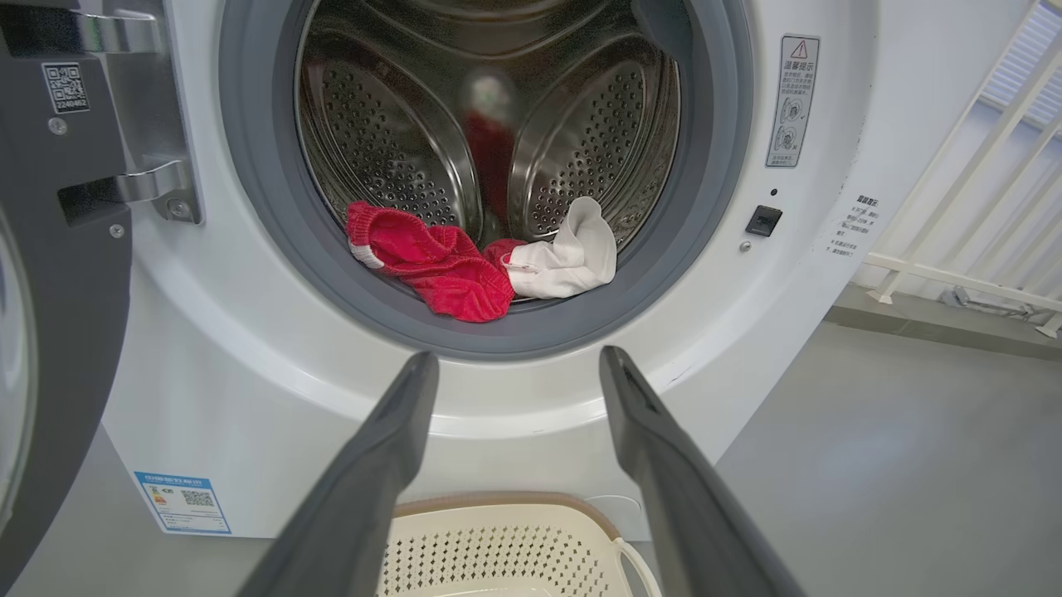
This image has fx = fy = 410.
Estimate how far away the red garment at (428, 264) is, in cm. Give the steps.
Actual size ≈ 13.4 cm
Edge pixels: (351, 245), (511, 286)
Apparent size = √((511 - 351)² + (286 - 245)²) = 165 px
Depth = focal length × actual size / apparent size = 410 × 13.4 / 165 = 33.3 cm
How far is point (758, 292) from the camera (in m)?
0.31
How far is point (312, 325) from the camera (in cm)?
28.7
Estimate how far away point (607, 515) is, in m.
0.46
